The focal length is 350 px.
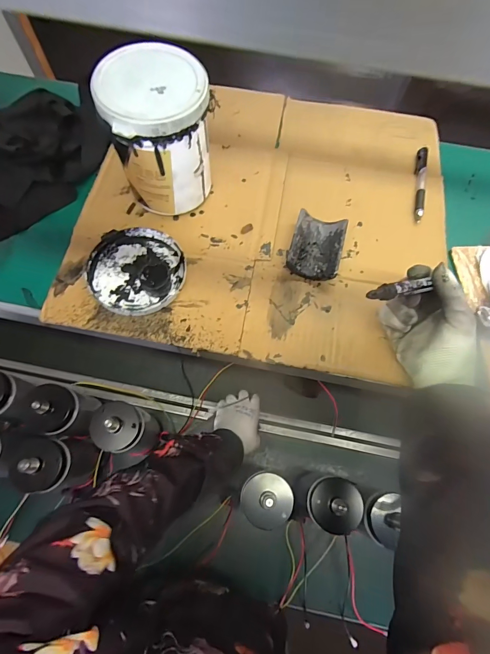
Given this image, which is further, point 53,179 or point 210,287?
point 53,179

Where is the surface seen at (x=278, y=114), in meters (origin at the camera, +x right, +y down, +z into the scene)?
(0.054, -0.341, 0.556)

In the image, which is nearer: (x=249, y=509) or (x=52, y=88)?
(x=249, y=509)

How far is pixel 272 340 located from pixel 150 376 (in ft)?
1.542

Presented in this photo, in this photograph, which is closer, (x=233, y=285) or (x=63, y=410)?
(x=233, y=285)

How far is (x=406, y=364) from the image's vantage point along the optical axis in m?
0.391

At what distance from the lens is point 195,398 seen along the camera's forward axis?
780mm

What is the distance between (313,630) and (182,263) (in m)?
0.733

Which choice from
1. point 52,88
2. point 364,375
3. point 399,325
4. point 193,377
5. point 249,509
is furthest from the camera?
point 193,377

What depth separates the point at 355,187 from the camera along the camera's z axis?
0.508m

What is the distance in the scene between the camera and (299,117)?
56.3cm

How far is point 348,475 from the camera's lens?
73.7 cm

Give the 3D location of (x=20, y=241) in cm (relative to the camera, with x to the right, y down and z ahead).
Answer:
(-29.8, -11.3, 45.9)

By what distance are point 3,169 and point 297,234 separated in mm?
392

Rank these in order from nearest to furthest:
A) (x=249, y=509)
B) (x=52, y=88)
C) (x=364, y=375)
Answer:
(x=364, y=375)
(x=249, y=509)
(x=52, y=88)

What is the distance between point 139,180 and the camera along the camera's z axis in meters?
0.419

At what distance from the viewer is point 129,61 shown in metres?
0.357

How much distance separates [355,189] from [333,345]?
0.811ft

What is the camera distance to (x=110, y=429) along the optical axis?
547 millimetres

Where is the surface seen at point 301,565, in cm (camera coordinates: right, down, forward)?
(10.4, 43.7, 63.5)

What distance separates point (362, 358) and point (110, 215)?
1.237 feet

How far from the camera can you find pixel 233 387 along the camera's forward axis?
2.603 feet

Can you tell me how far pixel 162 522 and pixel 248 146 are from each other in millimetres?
541
